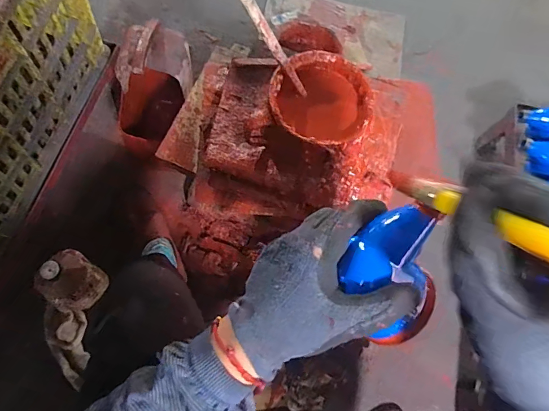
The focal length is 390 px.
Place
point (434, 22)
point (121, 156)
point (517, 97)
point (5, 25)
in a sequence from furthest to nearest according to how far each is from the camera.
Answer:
point (434, 22) → point (517, 97) → point (121, 156) → point (5, 25)

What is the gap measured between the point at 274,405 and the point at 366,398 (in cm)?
19.9

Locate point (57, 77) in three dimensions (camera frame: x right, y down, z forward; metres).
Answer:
(-0.466, -0.274, 0.808)

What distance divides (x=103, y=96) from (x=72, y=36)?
218 millimetres

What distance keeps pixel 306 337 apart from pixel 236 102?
0.468 meters

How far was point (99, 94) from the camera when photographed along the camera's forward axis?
0.998 metres

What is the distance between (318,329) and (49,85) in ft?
2.613

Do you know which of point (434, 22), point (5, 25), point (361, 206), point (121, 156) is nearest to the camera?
point (361, 206)

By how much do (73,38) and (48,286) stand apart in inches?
21.00

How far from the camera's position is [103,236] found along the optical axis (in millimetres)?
965

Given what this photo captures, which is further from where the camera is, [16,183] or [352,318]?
[16,183]

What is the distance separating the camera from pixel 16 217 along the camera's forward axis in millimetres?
749

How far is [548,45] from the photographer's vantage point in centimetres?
127.7

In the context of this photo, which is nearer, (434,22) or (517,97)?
(517,97)

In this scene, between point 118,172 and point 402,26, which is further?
point 402,26

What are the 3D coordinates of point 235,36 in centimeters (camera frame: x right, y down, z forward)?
(-13.3, -55.8, 130.3)

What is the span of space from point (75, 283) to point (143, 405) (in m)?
0.476

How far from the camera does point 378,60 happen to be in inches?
47.94

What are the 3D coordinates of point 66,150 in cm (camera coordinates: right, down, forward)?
(-48.1, -12.7, 86.9)

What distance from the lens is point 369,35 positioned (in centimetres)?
123.5

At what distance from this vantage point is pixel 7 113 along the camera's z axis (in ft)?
2.173

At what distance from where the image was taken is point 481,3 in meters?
1.344

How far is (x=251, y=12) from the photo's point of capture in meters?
0.497
